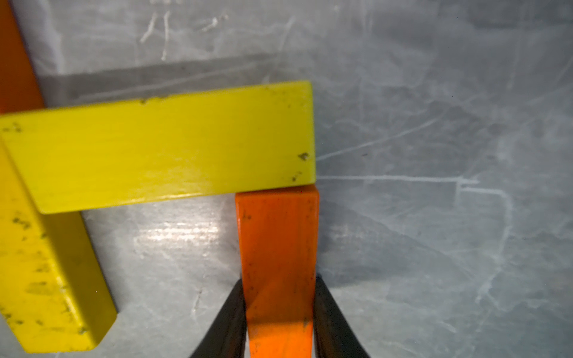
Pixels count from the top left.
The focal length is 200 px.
### left or right to line up w/ the top yellow bar?
left

### how far from the orange block at <277, 214> are the gripper tips right now
46 mm

### Quick one: fingertip distance to the yellow block at <56, 303>?
89 mm

